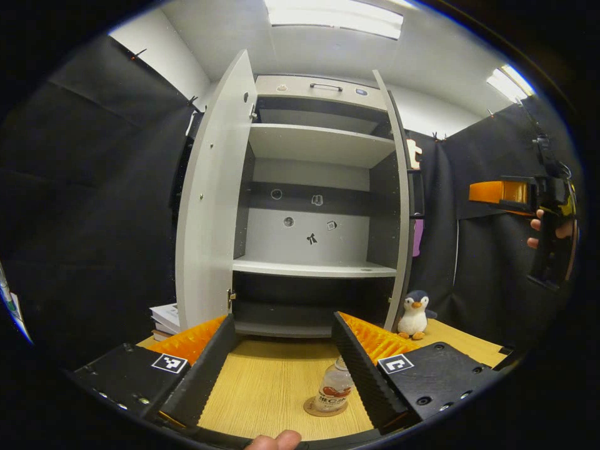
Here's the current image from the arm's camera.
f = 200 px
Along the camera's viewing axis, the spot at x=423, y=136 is 112.1 centimetres out.
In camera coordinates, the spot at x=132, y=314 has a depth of 58.1 centimetres.
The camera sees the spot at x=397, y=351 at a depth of 8.1 centimetres.
